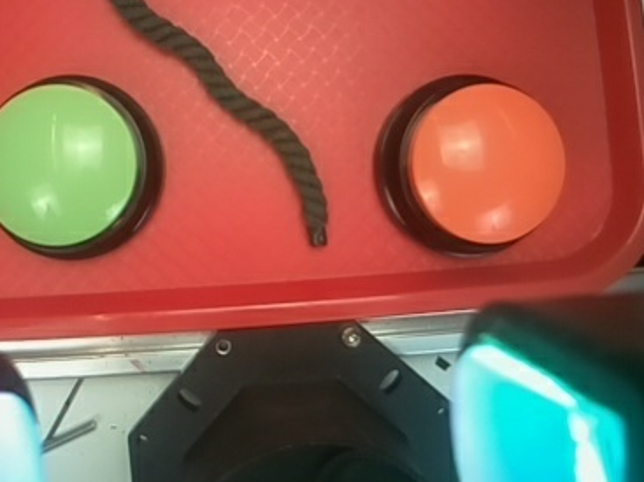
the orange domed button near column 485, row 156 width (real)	0.071 m
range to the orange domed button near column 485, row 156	0.247 m
